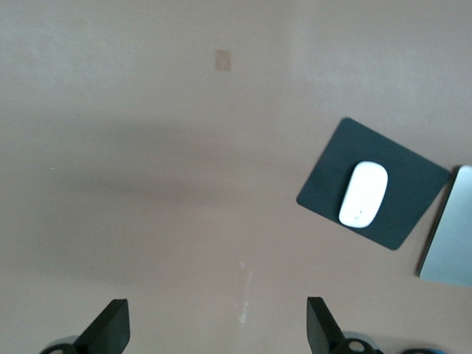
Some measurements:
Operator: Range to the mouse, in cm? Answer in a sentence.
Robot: The distance from the camera to the mouse is 47.8 centimeters.
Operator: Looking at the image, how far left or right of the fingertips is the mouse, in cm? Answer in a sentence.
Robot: The lateral offset of the mouse from the gripper fingertips is 21.1 centimeters right.
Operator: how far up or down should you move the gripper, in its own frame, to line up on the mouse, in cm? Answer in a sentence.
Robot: The gripper's vertical error to the mouse, expressed in its own frame, is 2.7 centimeters up.
